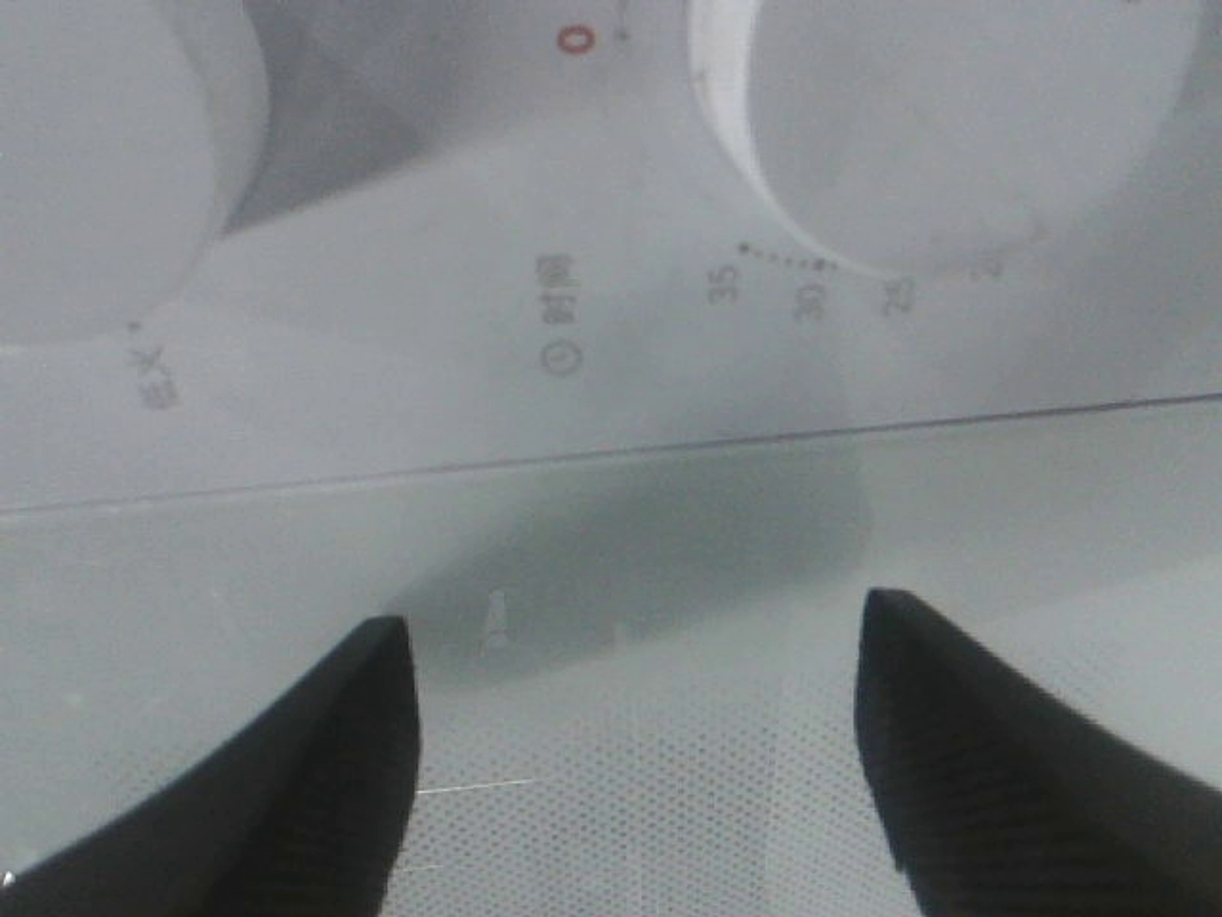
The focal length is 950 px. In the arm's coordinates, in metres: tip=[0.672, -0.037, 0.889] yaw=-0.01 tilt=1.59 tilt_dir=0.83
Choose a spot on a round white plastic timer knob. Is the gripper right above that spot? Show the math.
Round white plastic timer knob: pixel (919, 134)
Where the gripper would land: (615, 672)
Error right in the image ≈ 0.034 m
Error up in the image ≈ -0.064 m, ignoring height (the point only appears above the landing spot because of the viewpoint)
Image right, in the arm's axes = (cos(yaw), sin(yaw)) = (cos(-0.01), sin(-0.01)) = (1.000, -0.010)
Image up, in the arm's axes = (-sin(yaw), cos(yaw)) = (0.010, 1.000)
Move = error right × image right + error up × image up = 0.034 × (1.000, -0.010) + (-0.064) × (0.010, 1.000) = (0.033, -0.064) m
New position = tip + move = (0.672, -0.037) + (0.033, -0.064) = (0.705, -0.101) m
Distance to move = √(0.033² + (-0.064)²) = 0.072 m
Lined up (within 0.02 m)? 0.072 ≥ 0.02, so no
